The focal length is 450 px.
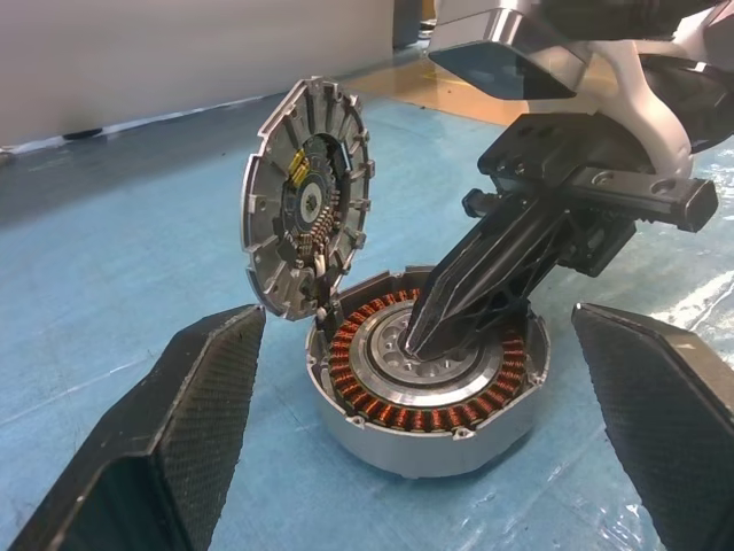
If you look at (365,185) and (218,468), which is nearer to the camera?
(218,468)

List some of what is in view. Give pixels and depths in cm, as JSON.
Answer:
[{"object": "motor housing", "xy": [427, 395], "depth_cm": 16.2}, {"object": "lid", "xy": [309, 214], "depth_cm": 17.7}]

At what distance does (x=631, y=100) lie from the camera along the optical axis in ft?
0.486

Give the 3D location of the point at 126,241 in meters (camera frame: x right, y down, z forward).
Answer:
(-0.183, -0.030, 0.333)

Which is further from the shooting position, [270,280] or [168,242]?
[168,242]

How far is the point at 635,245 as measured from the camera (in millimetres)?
278

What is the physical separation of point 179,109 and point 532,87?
581 mm

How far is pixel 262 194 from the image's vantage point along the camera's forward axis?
141mm

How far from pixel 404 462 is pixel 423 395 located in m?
0.024

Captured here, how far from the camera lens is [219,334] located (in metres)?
0.082

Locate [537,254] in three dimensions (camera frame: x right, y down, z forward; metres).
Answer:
(0.061, -0.010, 0.165)

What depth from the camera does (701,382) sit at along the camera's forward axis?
0.216 ft

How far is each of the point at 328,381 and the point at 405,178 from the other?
246 millimetres

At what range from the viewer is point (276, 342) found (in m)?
0.230

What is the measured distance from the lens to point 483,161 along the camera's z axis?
178 mm

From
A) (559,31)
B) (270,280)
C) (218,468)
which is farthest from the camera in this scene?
(270,280)

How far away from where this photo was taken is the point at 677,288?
0.242 meters
